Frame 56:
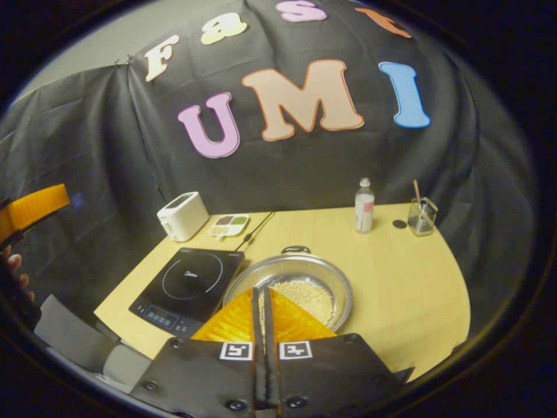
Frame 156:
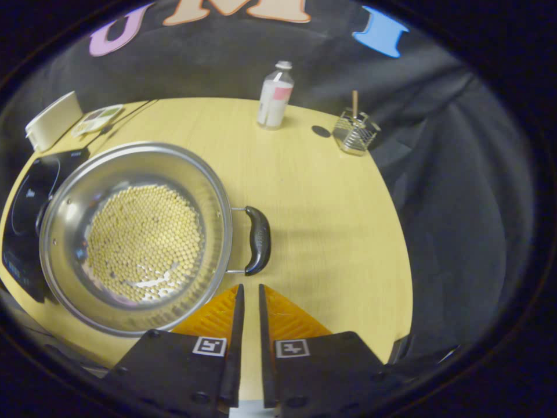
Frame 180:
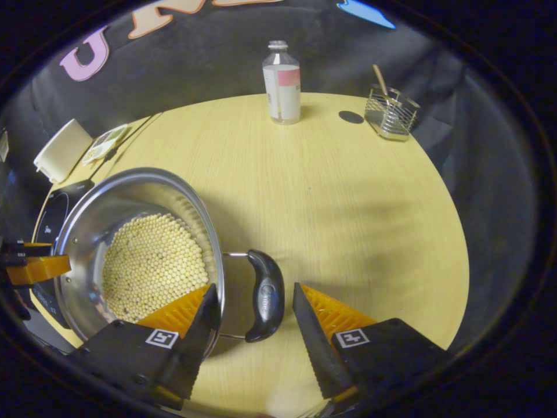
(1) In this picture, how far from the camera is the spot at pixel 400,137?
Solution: 291 mm
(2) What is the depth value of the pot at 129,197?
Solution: 189 mm
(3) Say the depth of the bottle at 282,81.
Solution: 236 mm
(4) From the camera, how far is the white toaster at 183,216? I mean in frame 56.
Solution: 665 mm
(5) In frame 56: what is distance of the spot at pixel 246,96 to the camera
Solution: 542 mm
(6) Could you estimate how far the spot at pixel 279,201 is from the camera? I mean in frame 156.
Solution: 298 mm
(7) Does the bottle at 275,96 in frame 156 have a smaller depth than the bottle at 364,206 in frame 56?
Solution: Yes
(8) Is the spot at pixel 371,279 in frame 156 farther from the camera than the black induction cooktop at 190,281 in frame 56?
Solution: No
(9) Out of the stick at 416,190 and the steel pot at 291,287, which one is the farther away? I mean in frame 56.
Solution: The stick
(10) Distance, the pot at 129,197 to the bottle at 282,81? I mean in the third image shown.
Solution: 307 mm
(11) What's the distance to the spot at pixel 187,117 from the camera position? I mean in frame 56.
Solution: 611 mm
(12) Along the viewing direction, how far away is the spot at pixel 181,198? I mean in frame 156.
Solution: 248 mm
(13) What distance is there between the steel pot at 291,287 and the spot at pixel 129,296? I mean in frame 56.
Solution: 543 mm
